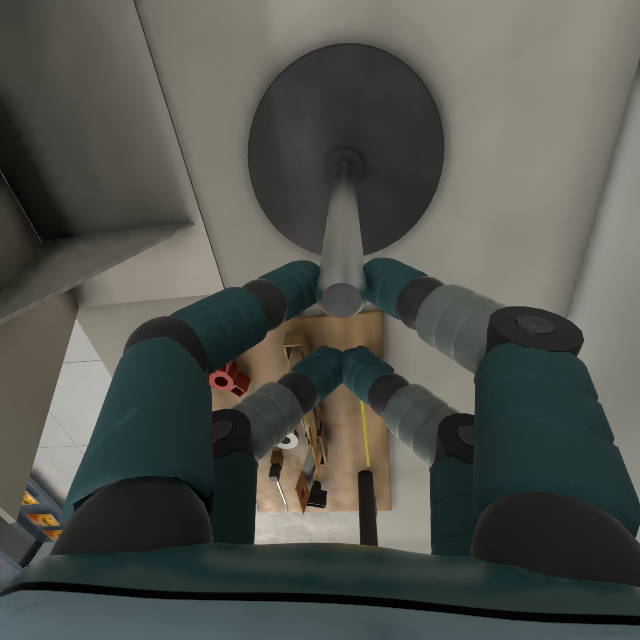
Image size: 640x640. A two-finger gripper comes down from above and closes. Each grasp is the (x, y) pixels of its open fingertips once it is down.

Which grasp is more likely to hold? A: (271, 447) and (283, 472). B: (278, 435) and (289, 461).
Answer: A

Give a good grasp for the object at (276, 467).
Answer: [[266, 461], [288, 459]]

